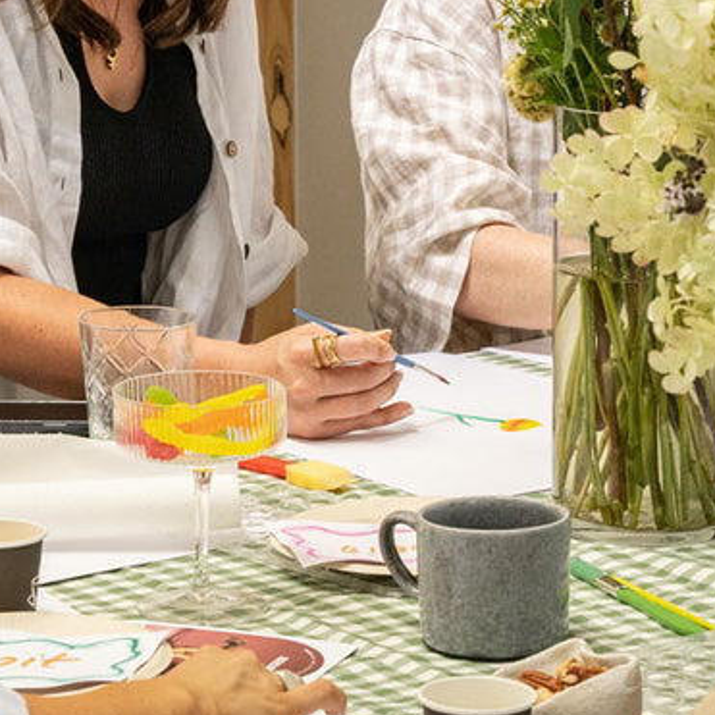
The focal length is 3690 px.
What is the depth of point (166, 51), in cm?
333.5
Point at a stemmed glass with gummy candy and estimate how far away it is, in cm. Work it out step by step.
Position in the image: (197, 440)
Edge pixels: (193, 615), (203, 370)
Apparent size = √((203 - 193)² + (615 - 370)²) = 245 px
Actual size ≈ 16.0 cm
Depth = focal length × actual size / apparent size = 3690 × 16.0 / 245 = 241.0 cm
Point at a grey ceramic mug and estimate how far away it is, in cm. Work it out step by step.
Position in the image: (484, 573)
Edge pixels: (382, 523), (565, 613)
Apparent size = √((565 - 382)² + (613 - 523)²) = 204 px
Actual size ≈ 12.4 cm
Depth = focal length × actual size / apparent size = 3690 × 12.4 / 204 = 224.3 cm
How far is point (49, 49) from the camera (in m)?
3.175
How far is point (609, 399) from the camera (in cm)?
248.5
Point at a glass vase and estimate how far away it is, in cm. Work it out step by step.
Position in the image: (635, 409)
Edge pixels: (573, 257), (681, 529)
Apparent size = √((681 - 573)² + (529 - 257)²) = 293 px
Actual size ≈ 19.8 cm
Depth = focal length × actual size / apparent size = 3690 × 19.8 / 293 = 249.4 cm
